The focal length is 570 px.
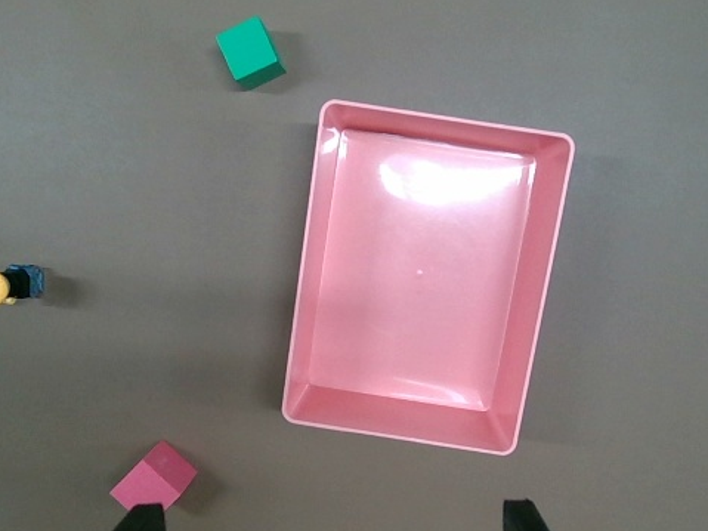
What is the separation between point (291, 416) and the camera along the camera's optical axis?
0.582 metres

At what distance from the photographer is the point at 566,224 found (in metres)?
0.635

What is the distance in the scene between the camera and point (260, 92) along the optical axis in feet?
2.126

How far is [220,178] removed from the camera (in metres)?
0.660

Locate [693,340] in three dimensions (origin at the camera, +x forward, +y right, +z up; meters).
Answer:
(0.635, 0.390, -0.086)

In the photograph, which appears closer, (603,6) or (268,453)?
(603,6)

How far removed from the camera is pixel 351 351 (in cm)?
66.8

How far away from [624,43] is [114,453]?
75.7 cm

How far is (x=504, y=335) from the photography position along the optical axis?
65.0cm

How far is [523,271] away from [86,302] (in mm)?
509

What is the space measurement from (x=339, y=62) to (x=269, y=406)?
40.1 centimetres

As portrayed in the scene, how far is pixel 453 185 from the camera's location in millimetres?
640

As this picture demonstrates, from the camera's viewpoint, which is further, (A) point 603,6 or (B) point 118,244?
(B) point 118,244

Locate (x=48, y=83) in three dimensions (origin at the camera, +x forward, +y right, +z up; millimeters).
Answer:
(665, -345, 204)

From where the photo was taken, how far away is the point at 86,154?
0.670m

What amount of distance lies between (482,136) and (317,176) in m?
0.175

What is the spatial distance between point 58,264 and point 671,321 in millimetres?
717

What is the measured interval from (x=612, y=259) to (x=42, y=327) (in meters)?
0.675

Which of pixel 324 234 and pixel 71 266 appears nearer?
pixel 324 234

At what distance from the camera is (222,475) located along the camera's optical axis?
69.5cm

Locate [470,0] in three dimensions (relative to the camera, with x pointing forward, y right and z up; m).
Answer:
(0.621, 0.125, 0.281)
